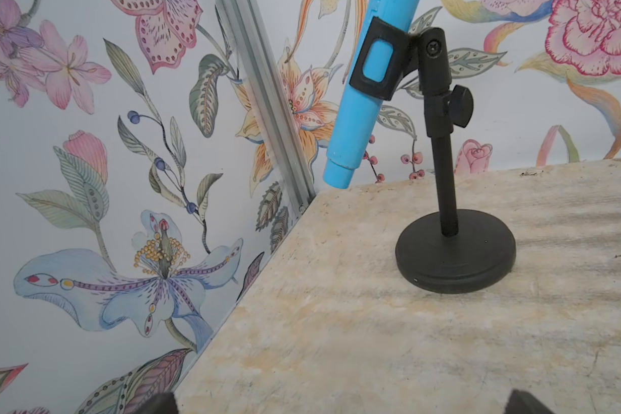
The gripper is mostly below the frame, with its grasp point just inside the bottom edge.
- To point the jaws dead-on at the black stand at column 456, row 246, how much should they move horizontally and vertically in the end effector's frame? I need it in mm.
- Shift 107 mm to the right and 76 mm down.
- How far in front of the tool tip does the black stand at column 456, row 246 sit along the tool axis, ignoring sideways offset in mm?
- 212 mm forward.
